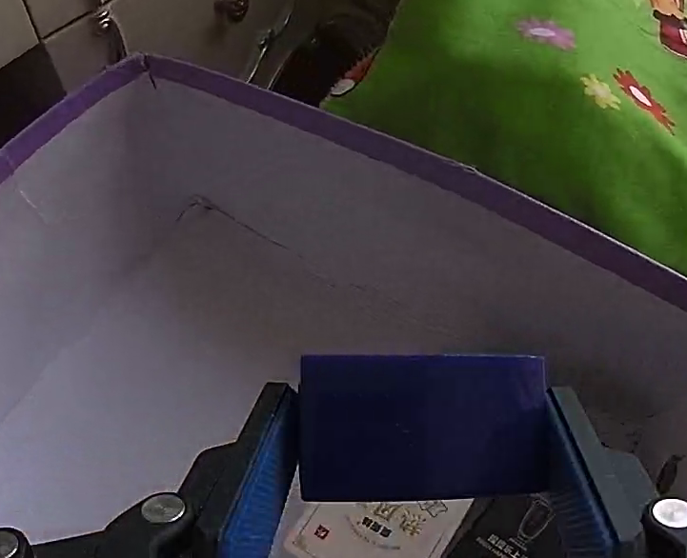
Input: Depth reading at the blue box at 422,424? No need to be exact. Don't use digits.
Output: eleven centimetres
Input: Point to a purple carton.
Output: 427,167
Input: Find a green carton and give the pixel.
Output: not in frame
